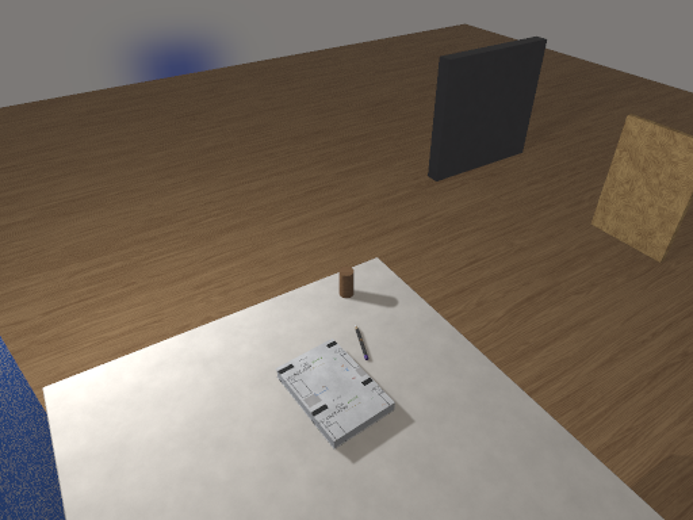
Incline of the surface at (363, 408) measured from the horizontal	0 degrees
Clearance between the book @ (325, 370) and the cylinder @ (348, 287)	0.157 m
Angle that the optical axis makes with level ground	38 degrees
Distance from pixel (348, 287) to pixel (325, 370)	0.248 m
